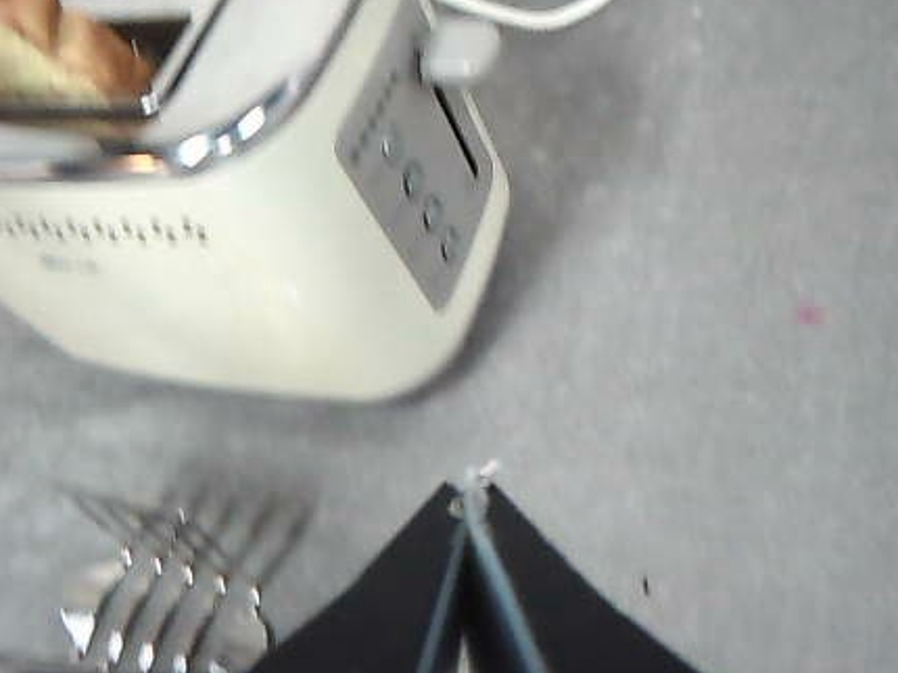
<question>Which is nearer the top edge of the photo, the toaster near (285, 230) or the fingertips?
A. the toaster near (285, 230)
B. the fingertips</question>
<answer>A.</answer>
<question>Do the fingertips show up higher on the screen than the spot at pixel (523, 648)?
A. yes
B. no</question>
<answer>A.</answer>
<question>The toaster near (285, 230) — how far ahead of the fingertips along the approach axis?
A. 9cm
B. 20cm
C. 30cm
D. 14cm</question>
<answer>B.</answer>
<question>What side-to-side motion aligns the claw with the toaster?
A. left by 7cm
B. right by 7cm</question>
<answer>A.</answer>
